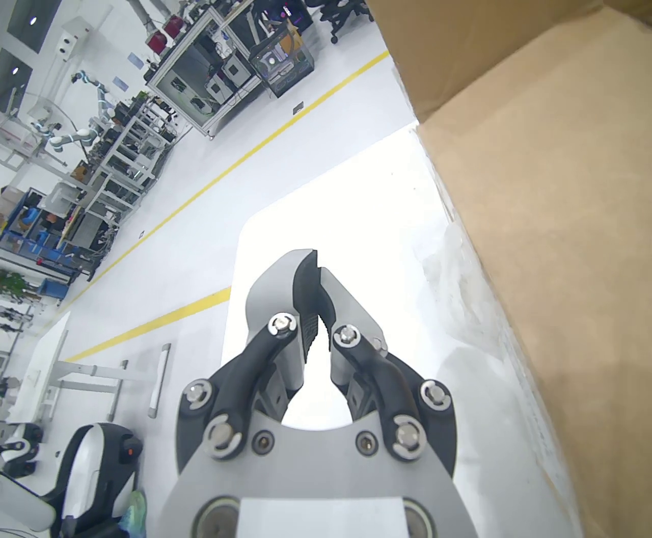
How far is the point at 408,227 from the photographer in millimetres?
330

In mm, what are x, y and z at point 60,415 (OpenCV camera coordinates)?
(-2756, 1553, 2348)

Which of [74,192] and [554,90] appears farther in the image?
[74,192]

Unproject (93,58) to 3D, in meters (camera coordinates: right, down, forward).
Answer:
(-4.230, -4.020, 4.064)

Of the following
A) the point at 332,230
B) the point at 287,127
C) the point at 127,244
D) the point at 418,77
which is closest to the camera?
the point at 418,77

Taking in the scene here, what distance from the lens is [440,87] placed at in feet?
0.530

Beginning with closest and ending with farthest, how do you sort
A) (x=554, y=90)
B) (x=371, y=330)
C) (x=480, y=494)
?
(x=371, y=330) → (x=554, y=90) → (x=480, y=494)

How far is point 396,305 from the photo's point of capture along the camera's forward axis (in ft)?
0.976

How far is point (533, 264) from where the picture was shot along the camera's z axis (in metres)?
0.101

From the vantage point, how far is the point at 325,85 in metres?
1.945

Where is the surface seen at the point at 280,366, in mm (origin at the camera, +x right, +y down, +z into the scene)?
(-13, 34, 87)

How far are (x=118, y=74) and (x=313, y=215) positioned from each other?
6.680 metres

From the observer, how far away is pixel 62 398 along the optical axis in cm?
251.1

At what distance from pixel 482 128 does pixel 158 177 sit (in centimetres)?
483.9

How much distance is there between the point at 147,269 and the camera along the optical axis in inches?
99.53

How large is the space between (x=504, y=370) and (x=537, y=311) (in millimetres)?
162

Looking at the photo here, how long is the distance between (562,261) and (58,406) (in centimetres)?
415.9

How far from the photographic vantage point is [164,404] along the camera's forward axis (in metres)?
1.469

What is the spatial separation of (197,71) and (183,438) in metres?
3.741

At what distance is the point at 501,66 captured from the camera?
0.144 m

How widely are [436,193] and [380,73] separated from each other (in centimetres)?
179.0

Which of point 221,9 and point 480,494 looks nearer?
point 480,494

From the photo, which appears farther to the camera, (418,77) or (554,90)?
(418,77)
